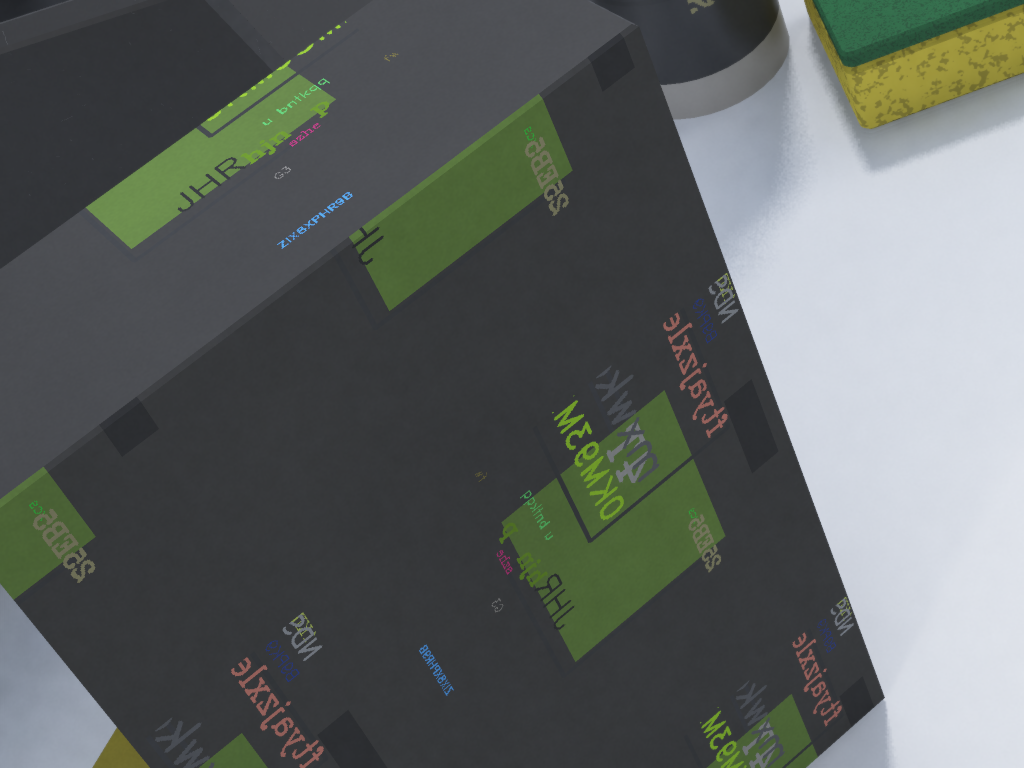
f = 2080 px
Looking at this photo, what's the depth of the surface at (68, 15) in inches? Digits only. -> 18.7
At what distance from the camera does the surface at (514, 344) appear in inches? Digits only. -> 15.0
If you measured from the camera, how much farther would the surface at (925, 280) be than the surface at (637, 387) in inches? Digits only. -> 7.5
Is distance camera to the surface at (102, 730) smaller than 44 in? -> yep
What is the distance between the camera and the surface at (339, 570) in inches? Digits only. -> 15.0
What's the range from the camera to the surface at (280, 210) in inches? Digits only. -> 14.2
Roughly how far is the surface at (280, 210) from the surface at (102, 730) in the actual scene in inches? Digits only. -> 10.5
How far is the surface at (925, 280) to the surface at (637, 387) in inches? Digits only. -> 8.5
